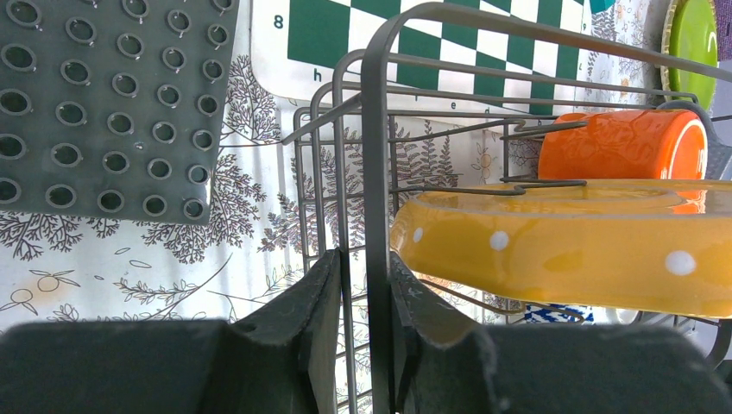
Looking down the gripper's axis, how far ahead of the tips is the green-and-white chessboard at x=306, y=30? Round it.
~5 inches.
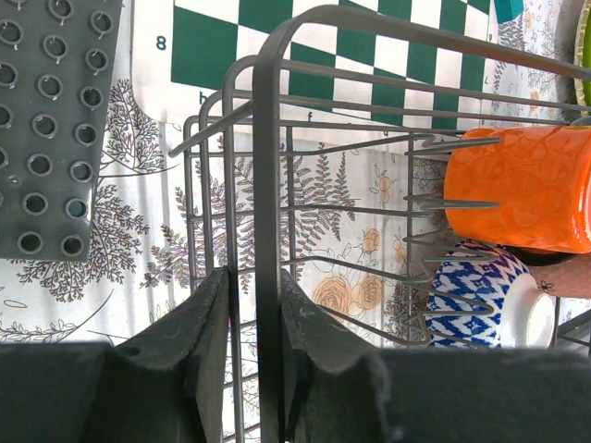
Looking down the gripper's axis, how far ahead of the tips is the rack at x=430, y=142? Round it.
~6 inches.
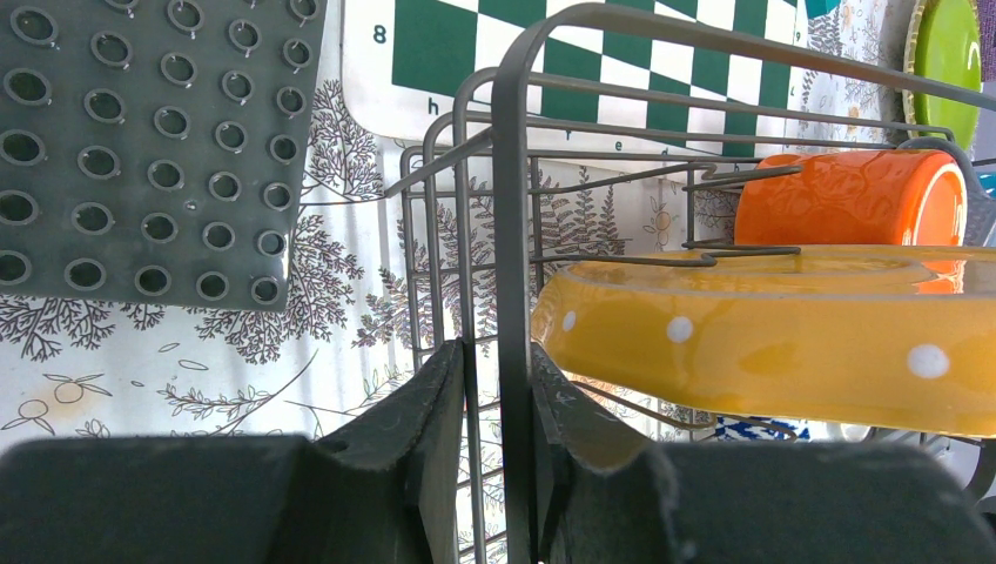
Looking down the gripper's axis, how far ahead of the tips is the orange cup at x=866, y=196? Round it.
~5 inches.
